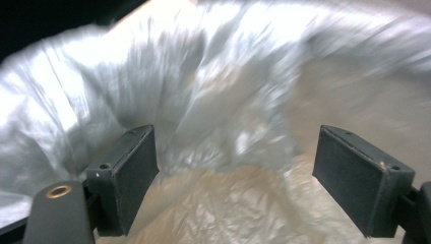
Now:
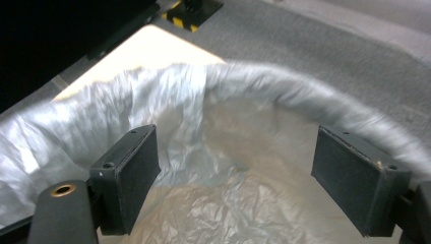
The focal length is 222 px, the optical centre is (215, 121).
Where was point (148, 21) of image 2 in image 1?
out of view
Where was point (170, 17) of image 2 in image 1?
out of view
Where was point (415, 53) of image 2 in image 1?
out of view
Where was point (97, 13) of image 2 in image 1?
out of view
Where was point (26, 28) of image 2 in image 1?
out of view
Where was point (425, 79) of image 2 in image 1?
out of view
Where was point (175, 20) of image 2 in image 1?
out of view
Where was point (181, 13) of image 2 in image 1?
out of view
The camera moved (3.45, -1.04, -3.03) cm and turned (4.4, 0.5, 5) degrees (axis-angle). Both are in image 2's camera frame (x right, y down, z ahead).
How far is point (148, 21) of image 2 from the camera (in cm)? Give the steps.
In image 1: out of view, so can't triangulate
Estimated depth ≈ 158.3 cm
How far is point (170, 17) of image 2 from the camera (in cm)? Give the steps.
In image 1: out of view, so can't triangulate
Estimated depth ≈ 155.7 cm
